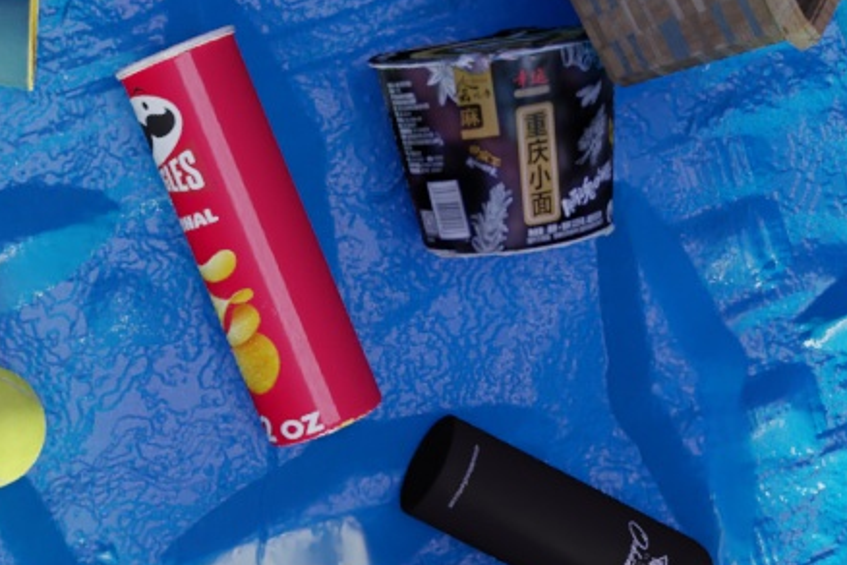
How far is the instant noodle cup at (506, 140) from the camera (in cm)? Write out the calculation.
Edge pixels: (382, 90), (614, 92)
True span across the view ≈ 12.6 cm
Span in pixels = √((614 − 382)² + (92 − 90)²) = 232 px
Focal length ≈ 1770 px
Depth = focal length × true span / span in pixels = 1770 × 12.6 / 232 = 96.1 cm
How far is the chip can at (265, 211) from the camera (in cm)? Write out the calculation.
Edge pixels: (172, 46), (331, 433)
True span across the view ≈ 22.8 cm
Span in pixels = √((331 − 172)² + (433 − 46)²) = 418 px
Depth = focal length × true span / span in pixels = 1770 × 22.8 / 418 = 96.5 cm
